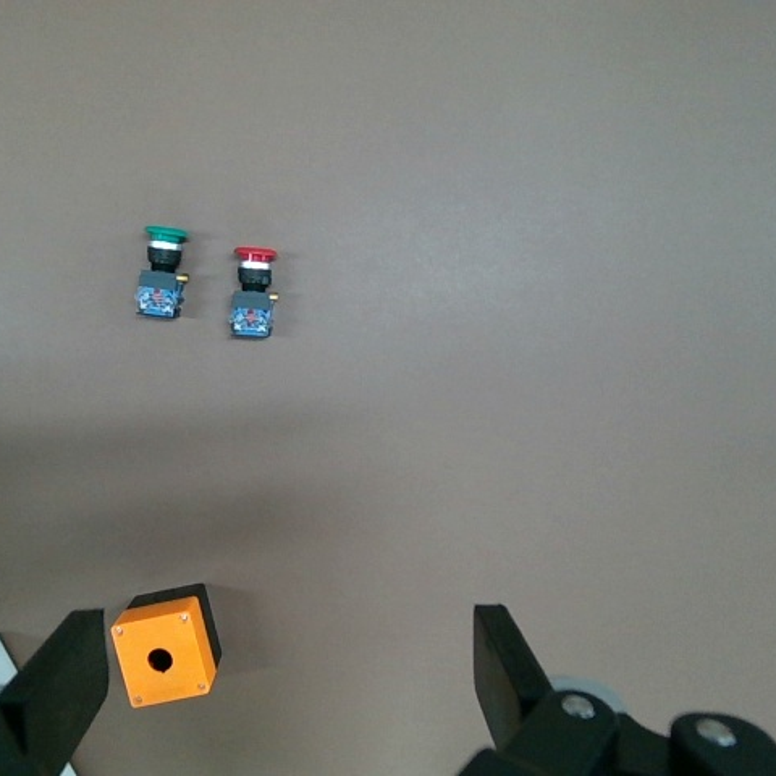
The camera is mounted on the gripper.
* **gripper-frame vertical shift to the orange box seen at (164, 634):** down by 20 centimetres
* **the orange box camera range:** 54 centimetres
* **the orange box horizontal side vs hand:** left
